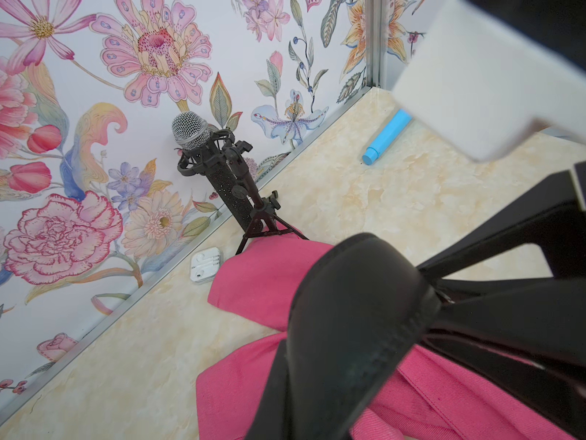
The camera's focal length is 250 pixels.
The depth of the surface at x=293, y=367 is 71 mm.
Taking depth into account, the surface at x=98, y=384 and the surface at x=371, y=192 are 559 mm apart.
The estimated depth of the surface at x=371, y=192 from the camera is 478 mm.
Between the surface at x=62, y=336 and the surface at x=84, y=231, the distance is 206 mm.
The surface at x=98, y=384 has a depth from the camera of 410 mm.
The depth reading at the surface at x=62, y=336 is 458 mm.
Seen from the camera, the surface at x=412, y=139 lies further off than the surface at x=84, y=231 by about 129 mm.
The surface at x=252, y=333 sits 389 mm from the camera.
